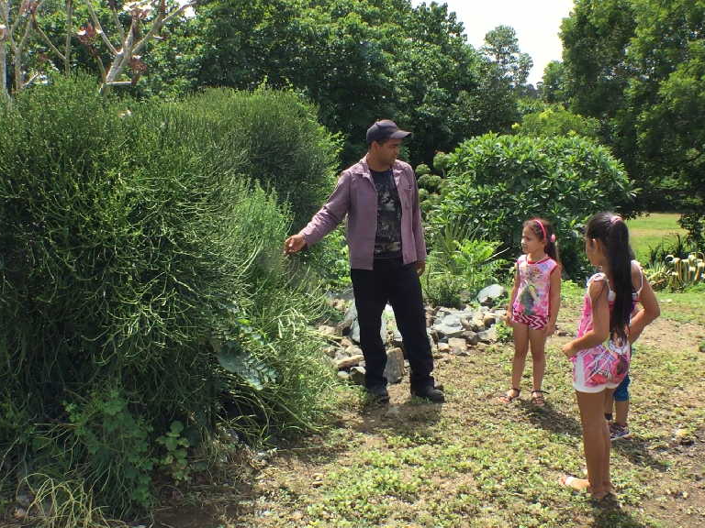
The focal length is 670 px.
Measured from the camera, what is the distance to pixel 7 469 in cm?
323

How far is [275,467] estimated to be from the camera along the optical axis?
3681 millimetres

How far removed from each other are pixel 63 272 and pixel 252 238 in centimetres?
180

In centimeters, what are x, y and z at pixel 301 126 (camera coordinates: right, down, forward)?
(-59, -160, 782)

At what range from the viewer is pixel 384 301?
4.68m

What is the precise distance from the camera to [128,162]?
332cm

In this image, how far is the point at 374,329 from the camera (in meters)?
4.67

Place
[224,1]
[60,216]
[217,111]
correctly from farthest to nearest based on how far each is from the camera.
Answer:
[224,1] > [217,111] > [60,216]

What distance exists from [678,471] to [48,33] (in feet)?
57.0

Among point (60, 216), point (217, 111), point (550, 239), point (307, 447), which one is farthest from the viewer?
point (217, 111)

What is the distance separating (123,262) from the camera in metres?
3.13

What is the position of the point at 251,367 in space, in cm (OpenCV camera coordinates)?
(-56, 57, 372)

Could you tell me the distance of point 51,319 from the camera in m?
3.20

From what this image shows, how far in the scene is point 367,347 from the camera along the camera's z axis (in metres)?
4.67

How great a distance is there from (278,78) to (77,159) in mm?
13814

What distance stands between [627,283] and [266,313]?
213cm

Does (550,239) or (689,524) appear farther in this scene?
(550,239)

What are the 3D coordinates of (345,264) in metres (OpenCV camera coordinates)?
(-0.07, 0.01, 7.29)

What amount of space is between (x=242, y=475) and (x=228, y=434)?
23 centimetres

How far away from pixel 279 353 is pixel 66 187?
1543 mm

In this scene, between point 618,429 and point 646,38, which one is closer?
point 618,429

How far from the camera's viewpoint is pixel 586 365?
10.7 ft

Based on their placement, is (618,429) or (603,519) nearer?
(603,519)
